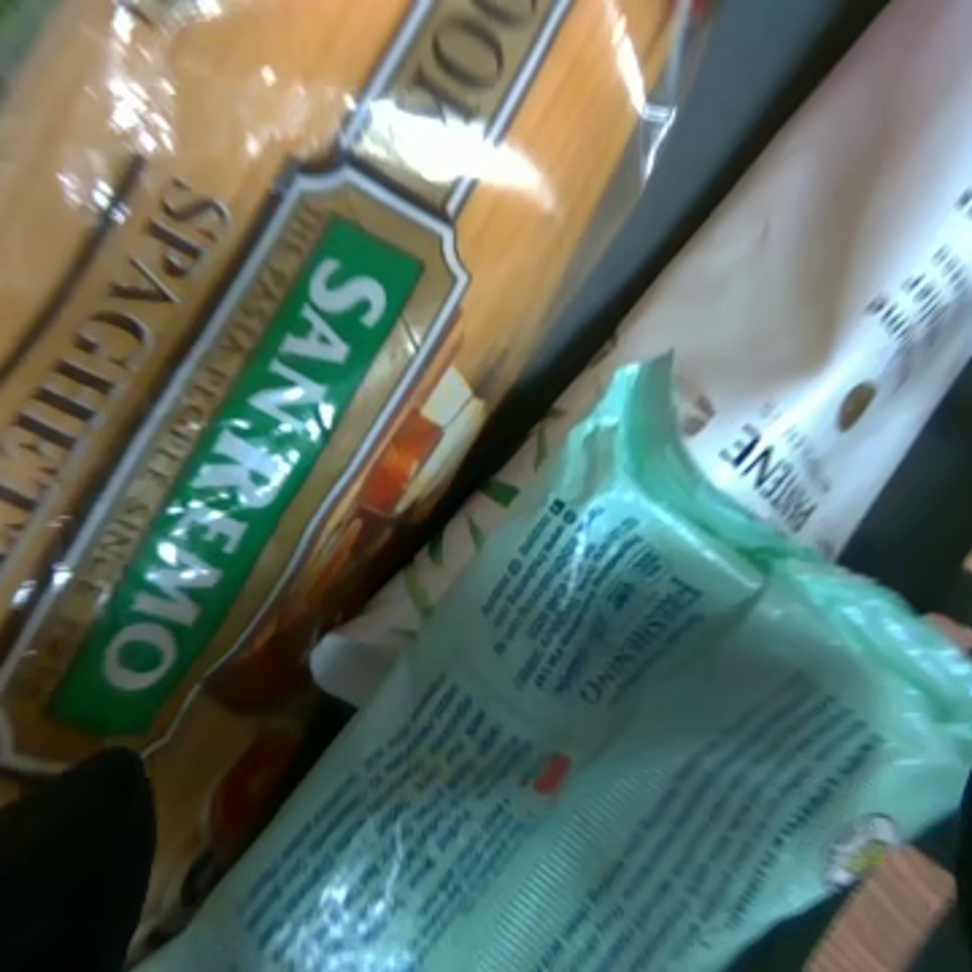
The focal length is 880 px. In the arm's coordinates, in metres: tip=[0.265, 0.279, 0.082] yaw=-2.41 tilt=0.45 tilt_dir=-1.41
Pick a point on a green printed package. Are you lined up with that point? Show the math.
Green printed package: at (673, 719)
Going straight down, the gripper lands at: (505, 752)
Gap right in the image ≈ 0.021 m
Gap up in the image ≈ 0.004 m
Image right, in the arm's axes = (cos(yaw), sin(yaw)) = (cos(-2.41), sin(-2.41)) = (-0.744, -0.668)
Image up, in the arm's axes = (-sin(yaw), cos(yaw)) = (0.668, -0.744)
Move = gap right × image right + gap up × image up = 0.021 × (-0.744, -0.668) + 0.004 × (0.668, -0.744) = (-0.013, -0.017) m
New position = tip + move = (0.265, 0.279) + (-0.013, -0.017) = (0.252, 0.262) m
Distance to move = √((-0.013)² + (-0.017)²) = 0.021 m
Lined up (within 0.02 m)? 0.021 ≥ 0.02, so no
